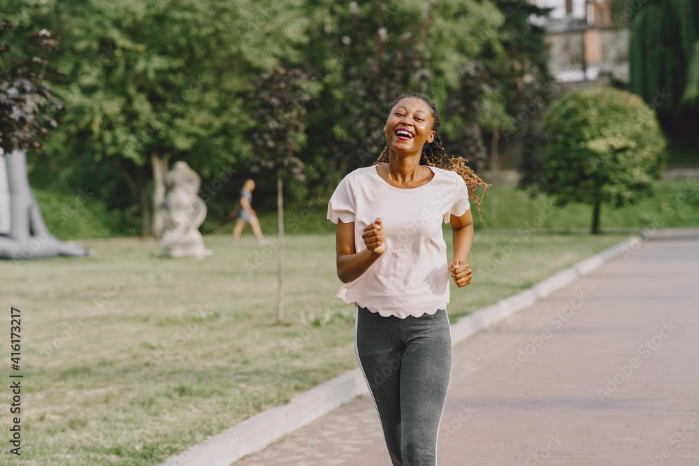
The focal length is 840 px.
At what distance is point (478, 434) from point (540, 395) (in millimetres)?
1387

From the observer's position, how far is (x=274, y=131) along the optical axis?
35.7 ft

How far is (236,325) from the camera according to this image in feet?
36.1

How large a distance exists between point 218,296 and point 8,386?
692 centimetres

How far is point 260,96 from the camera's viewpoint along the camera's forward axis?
10773 mm

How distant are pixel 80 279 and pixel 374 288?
15.3 m

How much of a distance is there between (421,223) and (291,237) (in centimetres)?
3173

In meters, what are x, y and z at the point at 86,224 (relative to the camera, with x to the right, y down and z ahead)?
(-12.41, -0.40, 39.78)

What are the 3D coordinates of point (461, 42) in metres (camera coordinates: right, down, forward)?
(4.90, -8.34, 36.88)

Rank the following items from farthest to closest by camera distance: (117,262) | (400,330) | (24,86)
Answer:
(117,262), (24,86), (400,330)

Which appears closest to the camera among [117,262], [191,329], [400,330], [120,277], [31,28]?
[400,330]

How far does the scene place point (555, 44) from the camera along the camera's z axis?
219 feet

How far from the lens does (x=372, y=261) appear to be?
10.5 feet

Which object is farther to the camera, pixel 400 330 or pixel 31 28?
pixel 31 28

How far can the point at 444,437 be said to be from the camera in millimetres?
5926

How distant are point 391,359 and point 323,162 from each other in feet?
125

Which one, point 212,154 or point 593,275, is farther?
point 212,154

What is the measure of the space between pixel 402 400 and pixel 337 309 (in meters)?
8.66

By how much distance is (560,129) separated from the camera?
105 feet

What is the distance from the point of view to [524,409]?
666 cm

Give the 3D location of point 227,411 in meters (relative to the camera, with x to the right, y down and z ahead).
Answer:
(-0.89, 1.31, 6.16)

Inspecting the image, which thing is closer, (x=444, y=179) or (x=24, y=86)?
(x=444, y=179)

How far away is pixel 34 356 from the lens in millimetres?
8844
